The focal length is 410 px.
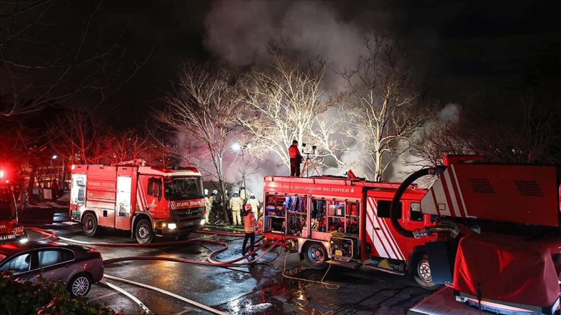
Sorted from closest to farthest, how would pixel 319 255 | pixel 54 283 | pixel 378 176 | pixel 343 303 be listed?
1. pixel 54 283
2. pixel 343 303
3. pixel 319 255
4. pixel 378 176

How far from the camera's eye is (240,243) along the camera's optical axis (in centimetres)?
1542

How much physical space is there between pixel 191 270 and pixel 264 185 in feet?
12.1

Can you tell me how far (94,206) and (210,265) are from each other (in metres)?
7.91

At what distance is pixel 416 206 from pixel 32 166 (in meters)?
32.4

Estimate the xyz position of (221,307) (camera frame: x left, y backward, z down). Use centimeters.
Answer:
(119, -823, 305)

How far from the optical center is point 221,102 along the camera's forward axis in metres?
20.5

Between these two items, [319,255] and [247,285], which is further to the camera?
[319,255]

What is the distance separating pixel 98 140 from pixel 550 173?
2979cm

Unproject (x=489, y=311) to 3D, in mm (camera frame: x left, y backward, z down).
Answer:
(-2016, -3926, 1495)

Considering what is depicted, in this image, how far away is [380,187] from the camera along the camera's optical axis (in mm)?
11156

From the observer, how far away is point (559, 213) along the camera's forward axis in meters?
3.78

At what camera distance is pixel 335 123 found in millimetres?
20453

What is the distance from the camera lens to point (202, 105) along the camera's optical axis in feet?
66.7

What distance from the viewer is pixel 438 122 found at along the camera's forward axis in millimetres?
18094

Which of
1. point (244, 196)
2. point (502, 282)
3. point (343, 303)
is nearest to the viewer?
point (502, 282)

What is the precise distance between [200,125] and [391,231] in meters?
12.8

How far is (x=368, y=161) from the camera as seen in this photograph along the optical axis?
78.8 feet

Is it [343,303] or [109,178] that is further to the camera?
[109,178]

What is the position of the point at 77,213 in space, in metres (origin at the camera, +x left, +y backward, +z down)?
(8.83, -17.67, 2.42)

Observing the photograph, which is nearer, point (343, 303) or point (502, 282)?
point (502, 282)

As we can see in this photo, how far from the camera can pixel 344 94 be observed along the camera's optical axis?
62.9 feet

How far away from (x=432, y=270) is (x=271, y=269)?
7863mm
